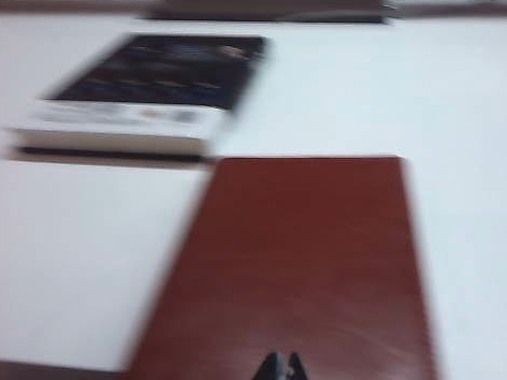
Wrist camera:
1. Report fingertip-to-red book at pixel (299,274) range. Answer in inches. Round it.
7
